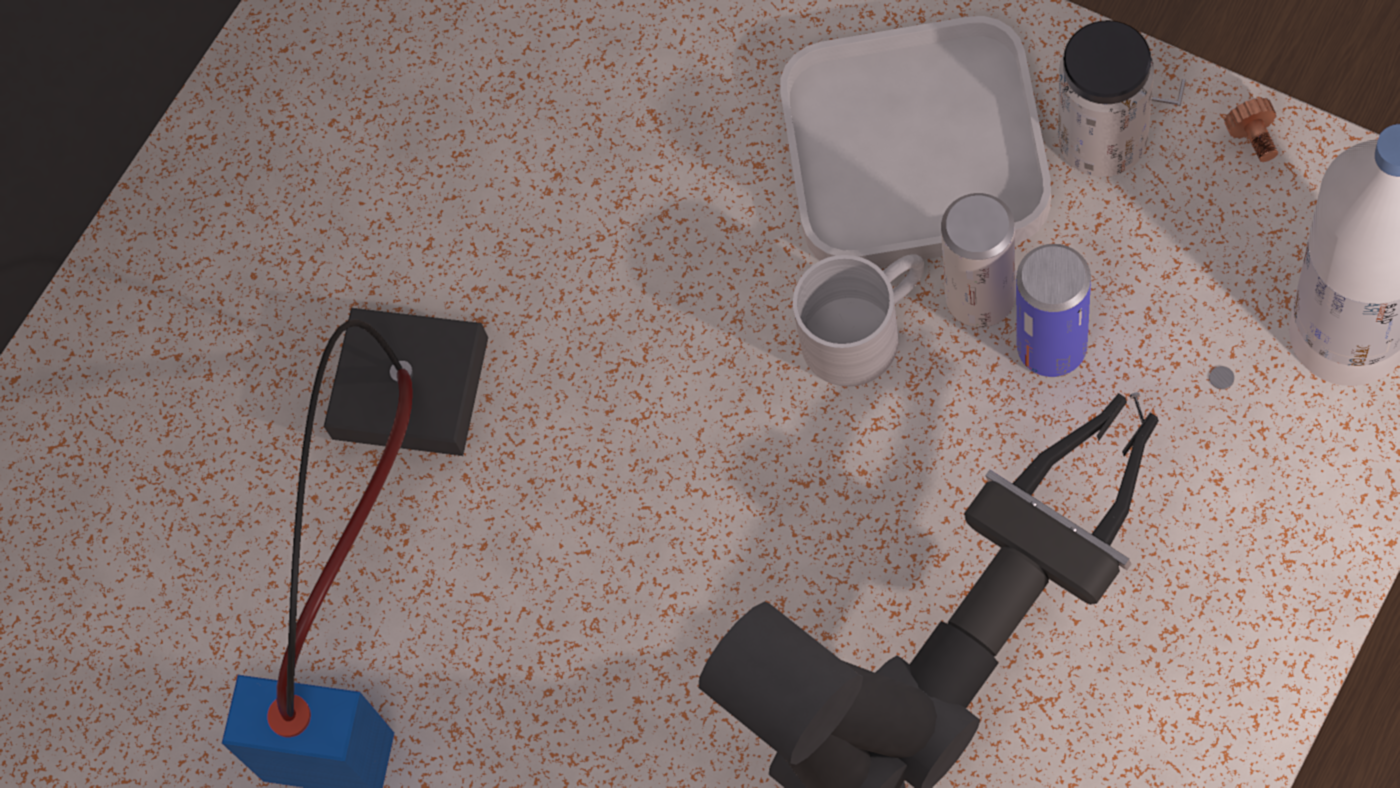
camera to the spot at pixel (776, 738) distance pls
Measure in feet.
Roughly 5.2 ft
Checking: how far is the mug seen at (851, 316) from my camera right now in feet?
Roughly 6.9 ft
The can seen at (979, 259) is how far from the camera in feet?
Roughly 6.5 ft
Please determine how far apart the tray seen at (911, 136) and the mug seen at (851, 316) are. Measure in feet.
Roughly 0.5 ft
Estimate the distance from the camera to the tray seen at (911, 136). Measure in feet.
Roughly 7.1 ft
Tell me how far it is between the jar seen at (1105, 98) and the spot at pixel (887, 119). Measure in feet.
Roughly 0.7 ft
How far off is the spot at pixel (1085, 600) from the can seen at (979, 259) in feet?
Roughly 0.9 ft
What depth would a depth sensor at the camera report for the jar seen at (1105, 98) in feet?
Roughly 6.6 ft
